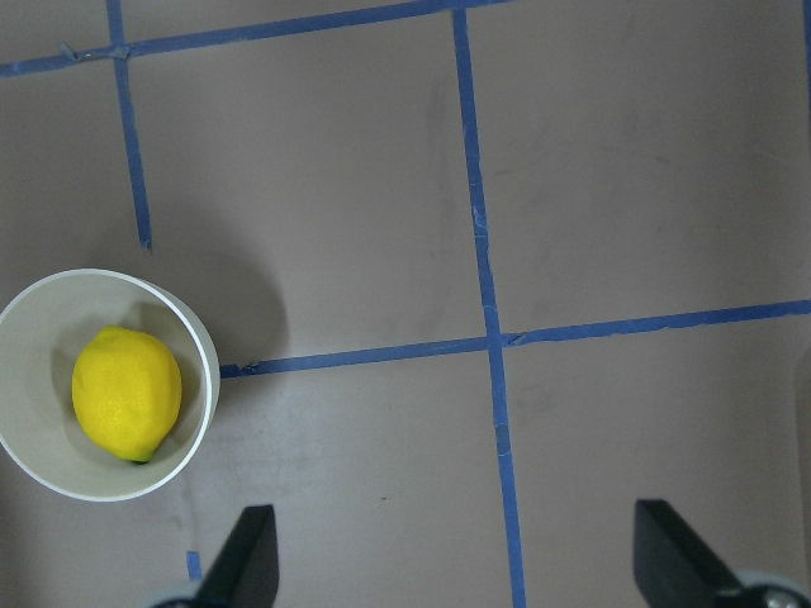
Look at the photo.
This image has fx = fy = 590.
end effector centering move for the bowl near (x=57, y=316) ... Left by 25.3 centimetres, then up by 2.2 centimetres
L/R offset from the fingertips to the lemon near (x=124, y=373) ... Left by 19.6 centimetres
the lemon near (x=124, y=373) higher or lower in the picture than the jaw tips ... Higher
